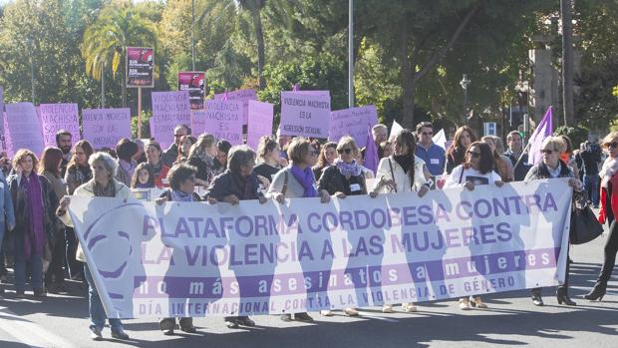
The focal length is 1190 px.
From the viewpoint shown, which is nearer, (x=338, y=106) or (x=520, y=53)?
(x=338, y=106)

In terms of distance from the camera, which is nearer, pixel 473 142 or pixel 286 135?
pixel 473 142

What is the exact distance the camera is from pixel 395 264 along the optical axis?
10.2m

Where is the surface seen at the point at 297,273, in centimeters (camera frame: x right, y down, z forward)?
(-10, 83, 988)

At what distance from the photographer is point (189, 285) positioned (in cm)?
954

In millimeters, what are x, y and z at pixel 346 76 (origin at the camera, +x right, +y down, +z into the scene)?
(1459, -3813, 46375)

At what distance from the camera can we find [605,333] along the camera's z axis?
9516mm

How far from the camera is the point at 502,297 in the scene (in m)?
11.9

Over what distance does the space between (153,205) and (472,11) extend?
3792 centimetres

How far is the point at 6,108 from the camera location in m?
17.3

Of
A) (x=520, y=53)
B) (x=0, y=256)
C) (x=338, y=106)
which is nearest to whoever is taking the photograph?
(x=0, y=256)

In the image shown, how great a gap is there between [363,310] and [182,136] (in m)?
5.24

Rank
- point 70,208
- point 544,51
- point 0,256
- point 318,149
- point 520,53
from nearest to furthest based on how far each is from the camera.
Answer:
point 70,208 → point 0,256 → point 318,149 → point 544,51 → point 520,53

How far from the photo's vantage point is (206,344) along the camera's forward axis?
30.5 ft

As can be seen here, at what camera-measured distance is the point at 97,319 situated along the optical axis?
962 centimetres

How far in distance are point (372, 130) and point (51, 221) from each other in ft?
14.8

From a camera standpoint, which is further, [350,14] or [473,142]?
[350,14]

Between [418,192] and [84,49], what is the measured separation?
62642 millimetres

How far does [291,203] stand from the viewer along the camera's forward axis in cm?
1002

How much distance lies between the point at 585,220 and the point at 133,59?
4396 cm

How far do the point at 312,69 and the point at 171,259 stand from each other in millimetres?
34486

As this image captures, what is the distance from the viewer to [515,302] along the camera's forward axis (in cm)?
1150

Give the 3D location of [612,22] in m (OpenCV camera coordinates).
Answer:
(15.26, -7.62, 59.72)
